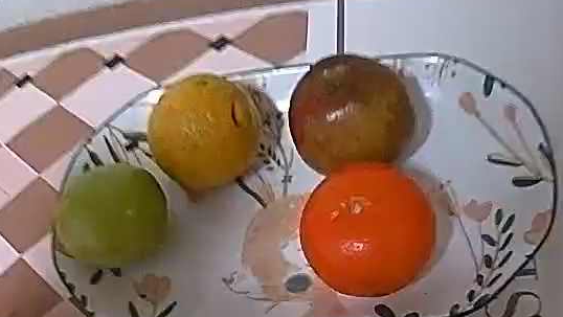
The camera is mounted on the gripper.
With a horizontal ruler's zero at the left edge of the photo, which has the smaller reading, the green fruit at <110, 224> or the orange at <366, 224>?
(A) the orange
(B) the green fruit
B
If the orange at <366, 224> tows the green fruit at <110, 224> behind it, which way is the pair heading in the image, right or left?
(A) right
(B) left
A
